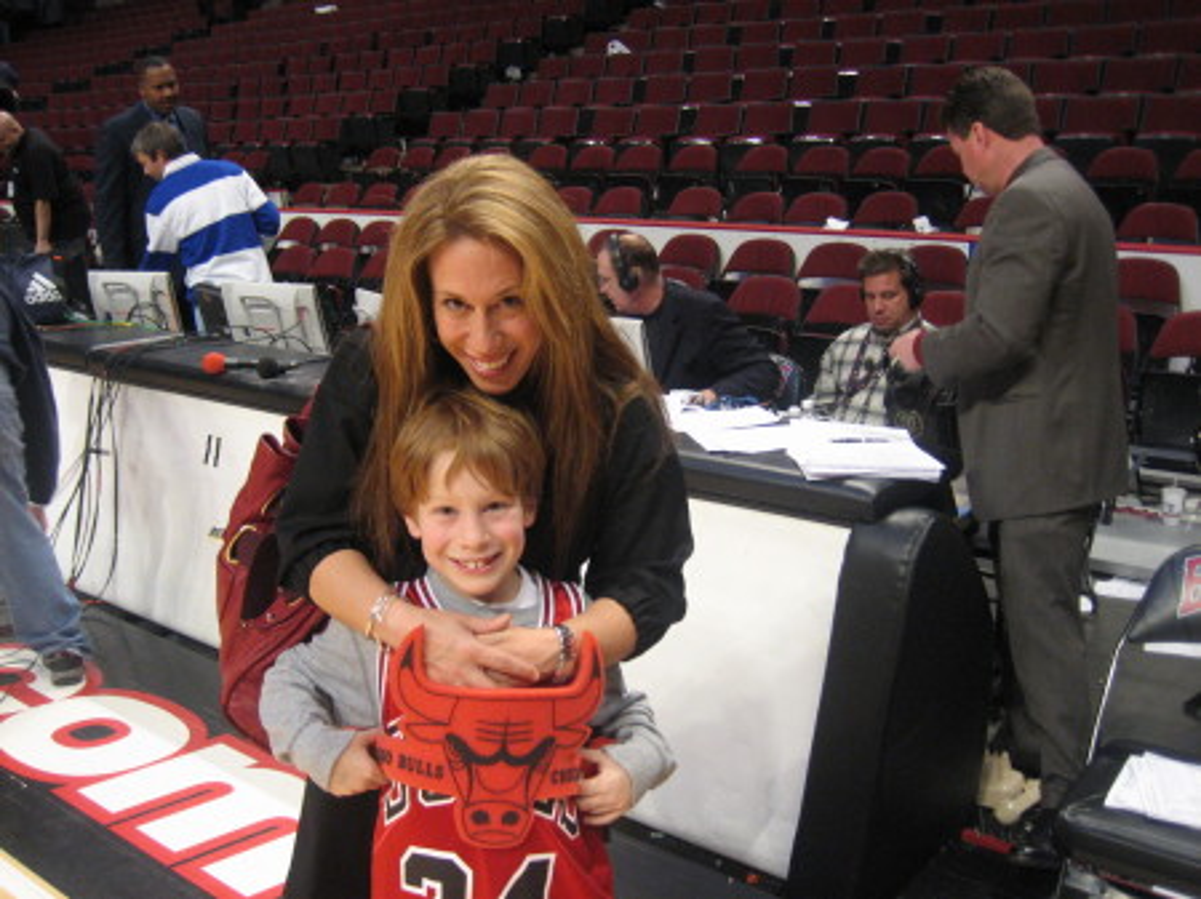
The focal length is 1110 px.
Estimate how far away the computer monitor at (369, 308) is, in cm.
321.5
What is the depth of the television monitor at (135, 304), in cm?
404.7
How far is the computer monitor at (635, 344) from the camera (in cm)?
264.1
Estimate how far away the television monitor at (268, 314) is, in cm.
350.4
